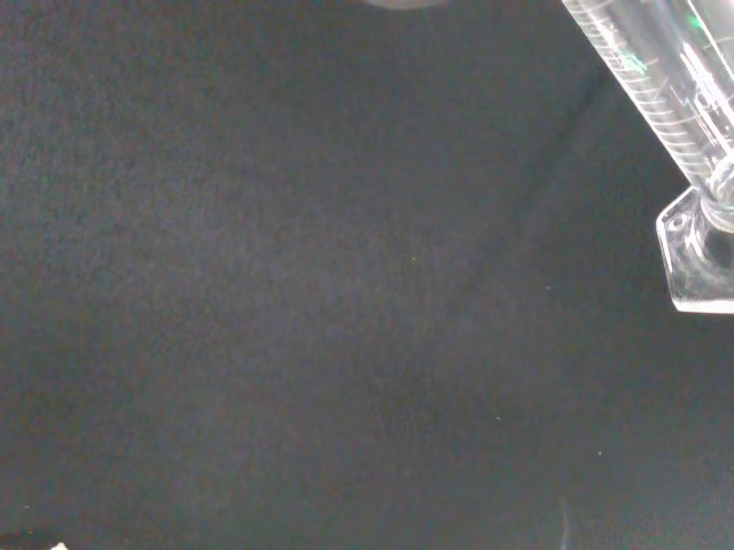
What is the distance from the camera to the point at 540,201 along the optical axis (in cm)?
32.3

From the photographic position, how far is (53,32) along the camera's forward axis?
0.808 ft

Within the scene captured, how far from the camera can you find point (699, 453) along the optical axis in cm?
41.8

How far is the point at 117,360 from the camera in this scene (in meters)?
0.301

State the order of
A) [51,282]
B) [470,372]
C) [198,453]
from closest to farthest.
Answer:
[51,282] → [198,453] → [470,372]

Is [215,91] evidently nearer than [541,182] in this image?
Yes

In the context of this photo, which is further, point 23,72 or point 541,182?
point 541,182

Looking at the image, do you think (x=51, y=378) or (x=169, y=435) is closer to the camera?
(x=51, y=378)

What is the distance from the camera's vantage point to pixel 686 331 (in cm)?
37.7

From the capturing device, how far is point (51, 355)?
0.960 ft

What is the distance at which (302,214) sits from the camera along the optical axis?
0.970ft

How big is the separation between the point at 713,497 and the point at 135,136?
0.396m

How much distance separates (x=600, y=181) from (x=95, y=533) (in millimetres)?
288

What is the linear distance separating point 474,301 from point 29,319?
0.194 metres

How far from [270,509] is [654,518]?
23.9cm

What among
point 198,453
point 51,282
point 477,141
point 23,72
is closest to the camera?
point 23,72

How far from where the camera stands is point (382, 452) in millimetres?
357

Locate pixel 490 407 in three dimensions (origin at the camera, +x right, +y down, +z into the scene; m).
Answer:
(0.062, 0.068, 0.364)

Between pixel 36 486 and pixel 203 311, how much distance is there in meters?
0.111

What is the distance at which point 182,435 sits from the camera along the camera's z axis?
32.4 centimetres

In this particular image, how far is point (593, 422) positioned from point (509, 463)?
5.1 cm

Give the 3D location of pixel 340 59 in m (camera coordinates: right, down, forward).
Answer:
(-0.012, -0.085, 0.274)

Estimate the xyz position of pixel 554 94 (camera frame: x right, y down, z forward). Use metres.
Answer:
(0.079, -0.078, 0.303)
